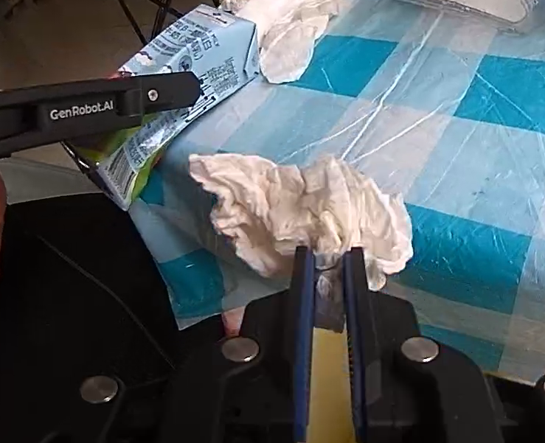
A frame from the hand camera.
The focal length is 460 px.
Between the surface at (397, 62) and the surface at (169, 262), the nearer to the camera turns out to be the surface at (397, 62).
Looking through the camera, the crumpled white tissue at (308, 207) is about 13.0 cm away.
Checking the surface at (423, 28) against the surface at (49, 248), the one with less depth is the surface at (423, 28).
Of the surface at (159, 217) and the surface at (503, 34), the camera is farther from the surface at (159, 217).
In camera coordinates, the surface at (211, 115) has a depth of 25.2 cm.
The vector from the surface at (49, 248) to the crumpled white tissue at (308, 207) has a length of 25.4 cm.
